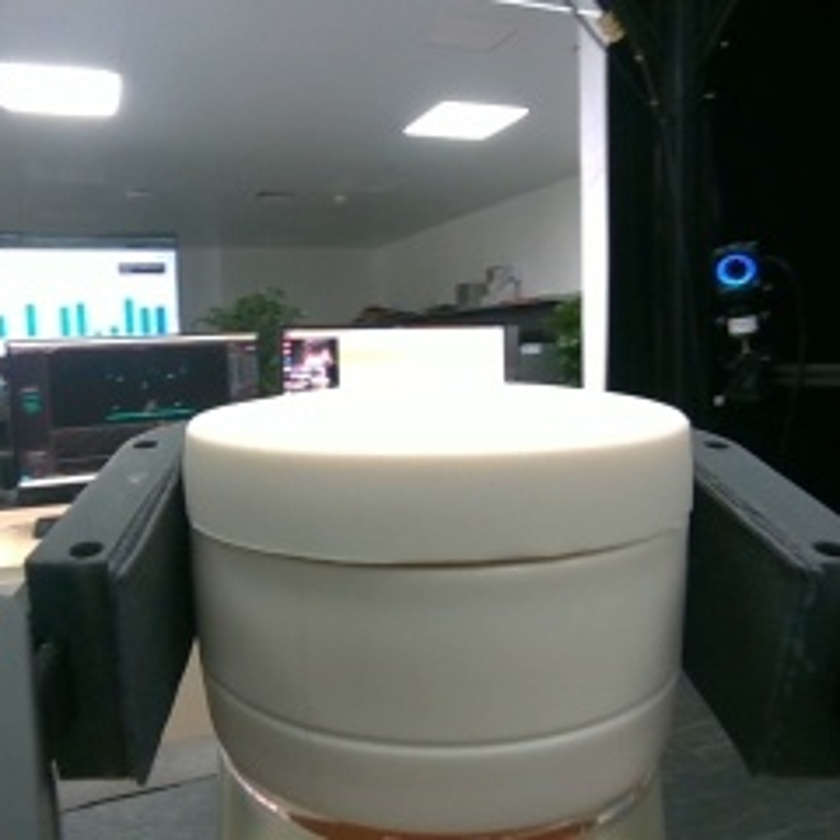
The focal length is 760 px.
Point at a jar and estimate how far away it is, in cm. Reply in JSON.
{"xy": [435, 593], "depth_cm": 6.4}
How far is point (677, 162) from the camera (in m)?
1.203
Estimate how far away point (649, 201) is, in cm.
126.5
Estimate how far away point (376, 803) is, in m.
0.068
